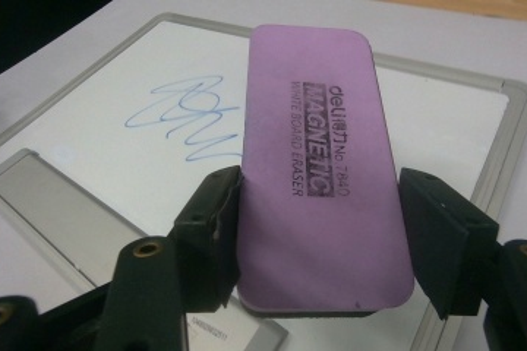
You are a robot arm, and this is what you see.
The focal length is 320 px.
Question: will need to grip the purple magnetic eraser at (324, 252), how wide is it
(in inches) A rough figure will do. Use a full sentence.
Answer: In reality, the purple magnetic eraser at (324, 252) is 2 in wide.

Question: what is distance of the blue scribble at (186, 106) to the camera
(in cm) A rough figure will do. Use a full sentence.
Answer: The blue scribble at (186, 106) is at a depth of 32 cm.

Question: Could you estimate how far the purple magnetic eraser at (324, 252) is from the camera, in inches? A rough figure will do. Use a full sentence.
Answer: The depth of the purple magnetic eraser at (324, 252) is 3 in.

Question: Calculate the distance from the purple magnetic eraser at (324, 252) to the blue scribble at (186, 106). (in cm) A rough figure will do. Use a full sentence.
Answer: In the real scene, the purple magnetic eraser at (324, 252) and the blue scribble at (186, 106) are separated by 27 cm, point to point.

